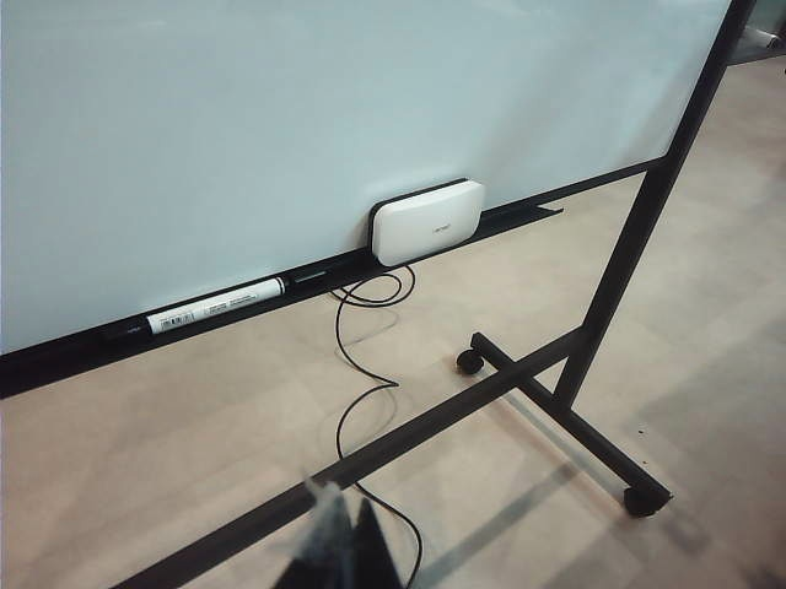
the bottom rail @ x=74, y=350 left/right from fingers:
left 22 centimeters
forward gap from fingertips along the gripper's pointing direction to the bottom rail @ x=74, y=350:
25 centimeters
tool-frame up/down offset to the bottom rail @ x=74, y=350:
down 14 centimeters
